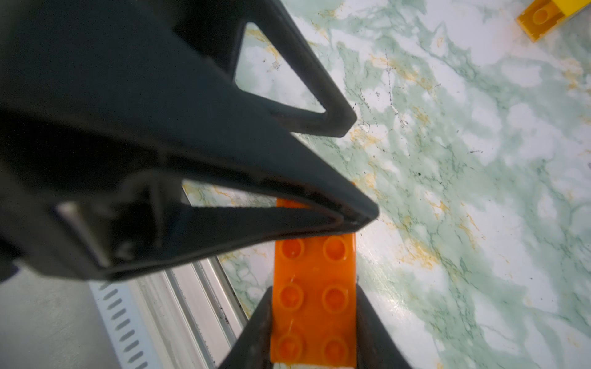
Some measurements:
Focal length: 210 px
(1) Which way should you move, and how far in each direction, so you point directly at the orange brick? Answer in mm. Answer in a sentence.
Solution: The alignment correction needed for the orange brick in the gripper frame is 2 millimetres to the left and 18 millimetres up.
